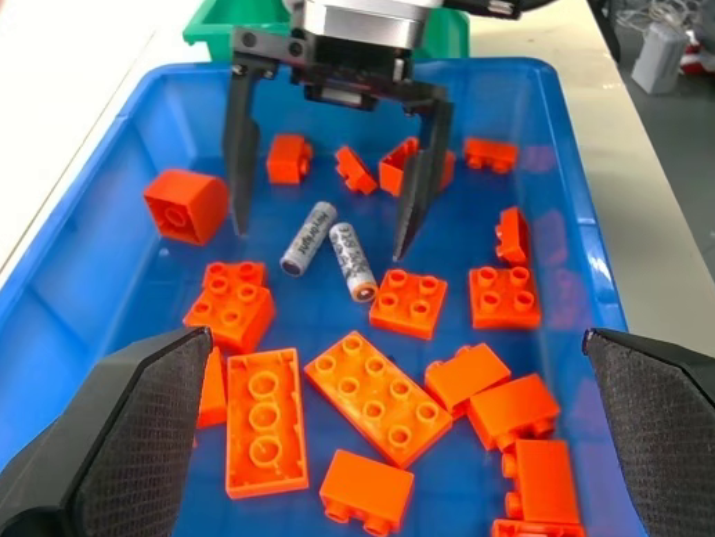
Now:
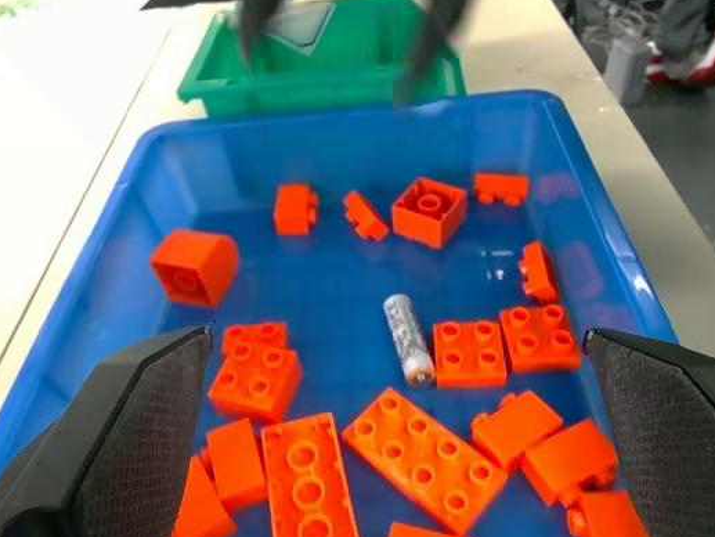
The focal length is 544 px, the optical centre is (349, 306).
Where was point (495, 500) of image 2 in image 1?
[437, 438]
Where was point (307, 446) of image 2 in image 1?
[269, 376]
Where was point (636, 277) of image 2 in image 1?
[593, 242]
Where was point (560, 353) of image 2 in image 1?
[520, 312]
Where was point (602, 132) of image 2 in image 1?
[600, 108]
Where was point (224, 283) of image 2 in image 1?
[213, 222]
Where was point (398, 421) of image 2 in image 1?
[358, 360]
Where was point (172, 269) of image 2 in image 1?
[163, 204]
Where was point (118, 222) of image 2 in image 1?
[113, 152]
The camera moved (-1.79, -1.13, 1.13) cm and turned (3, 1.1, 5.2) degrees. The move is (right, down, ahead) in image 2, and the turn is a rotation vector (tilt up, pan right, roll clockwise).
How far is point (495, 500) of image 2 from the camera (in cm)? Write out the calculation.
In image 1: (437, 438)
Lens distortion: small
Without the rotation = (437, 438) rotated by (-3, -1.1, -5.2) degrees = (440, 460)
Shift in x = 440 − 495 = -55 px
Pixels from centre = 440 − 349 = 91 px
Depth = (focal length × move right − pixels from centre × move ahead) / shift = (544 × (-1.79) − 91 × 1.13) / (-55) = (-973.76 − 102.83) / (-55) = -1076.59 / (-55) = 19.6 cm
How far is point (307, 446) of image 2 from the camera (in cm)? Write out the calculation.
In image 1: (269, 376)
Lens distortion: small
Without the rotation = (269, 376) rotated by (-3, -1.1, -5.2) degrees = (266, 413)
Shift in x = 266 − 307 = -41 px
Pixels from centre = 266 − 349 = -83 px
Depth = (focal length × move right − pixels from centre × move ahead) / shift = (544 × (-1.79) − (-83) × 1.13) / (-41) = (-973.76 − (-93.79)) / (-41) = -879.97 / (-41) = 21.5 cm
